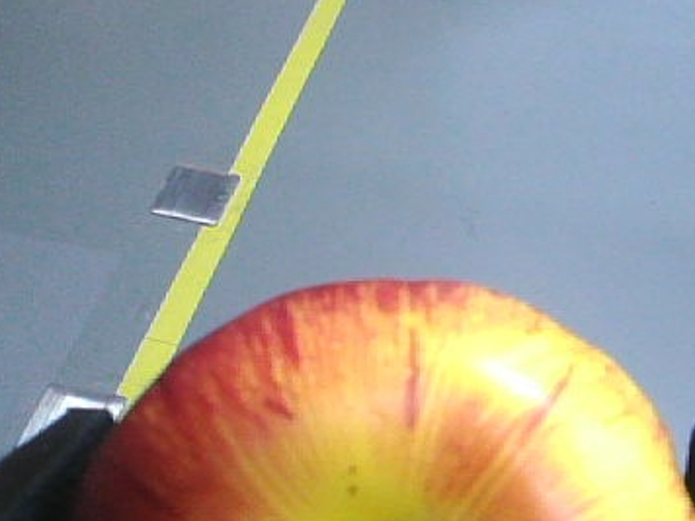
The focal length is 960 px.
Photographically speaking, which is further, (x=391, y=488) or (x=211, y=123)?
(x=211, y=123)

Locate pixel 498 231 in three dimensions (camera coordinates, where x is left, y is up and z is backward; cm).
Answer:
(-24.5, 4.7, -154.6)

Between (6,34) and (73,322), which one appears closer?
(73,322)

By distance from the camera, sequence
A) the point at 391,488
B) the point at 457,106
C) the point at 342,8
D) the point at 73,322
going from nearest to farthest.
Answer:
1. the point at 391,488
2. the point at 73,322
3. the point at 457,106
4. the point at 342,8

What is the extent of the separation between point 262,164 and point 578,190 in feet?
1.773

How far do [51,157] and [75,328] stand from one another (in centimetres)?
37.8

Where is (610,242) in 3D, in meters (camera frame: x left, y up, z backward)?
(-0.420, 0.028, -1.517)

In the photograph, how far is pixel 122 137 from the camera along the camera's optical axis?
5.688ft

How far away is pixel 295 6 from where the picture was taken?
193.3 cm

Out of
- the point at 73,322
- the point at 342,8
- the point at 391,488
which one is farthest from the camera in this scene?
the point at 342,8

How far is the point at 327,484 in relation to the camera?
0.097 m

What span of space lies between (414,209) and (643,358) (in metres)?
0.440

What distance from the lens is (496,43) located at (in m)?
1.826

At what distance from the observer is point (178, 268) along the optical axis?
1542 millimetres

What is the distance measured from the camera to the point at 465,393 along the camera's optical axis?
9.9 cm

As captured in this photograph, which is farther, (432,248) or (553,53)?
(553,53)

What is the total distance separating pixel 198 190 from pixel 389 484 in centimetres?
157.1

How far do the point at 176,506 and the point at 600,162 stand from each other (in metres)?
1.600

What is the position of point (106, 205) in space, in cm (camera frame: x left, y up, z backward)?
(40.0, 9.1, -163.5)

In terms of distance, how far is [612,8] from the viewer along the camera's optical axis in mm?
1871

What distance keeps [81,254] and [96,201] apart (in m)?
0.112

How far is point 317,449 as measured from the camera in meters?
0.098

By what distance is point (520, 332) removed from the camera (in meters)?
0.104
